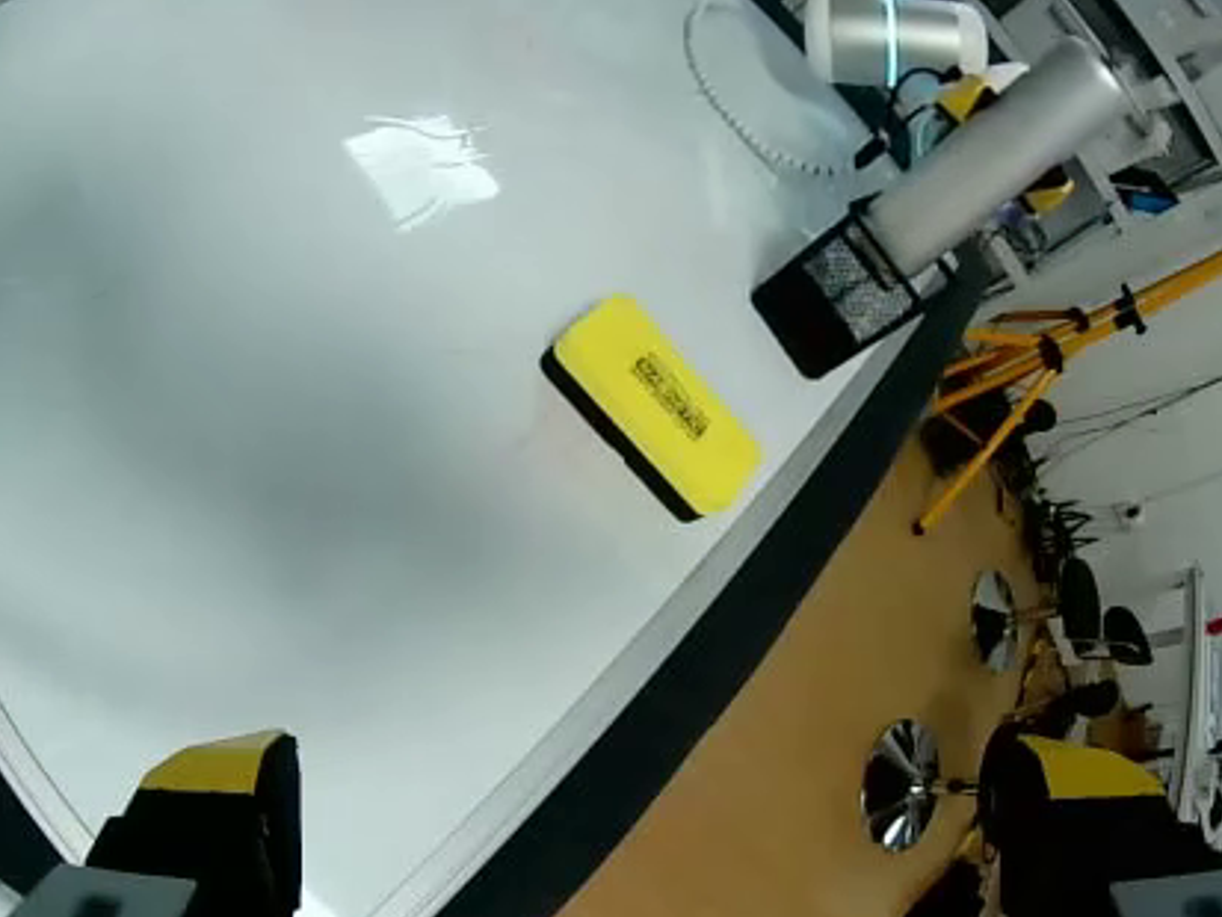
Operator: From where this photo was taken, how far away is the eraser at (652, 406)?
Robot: 281mm
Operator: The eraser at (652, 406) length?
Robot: 113mm
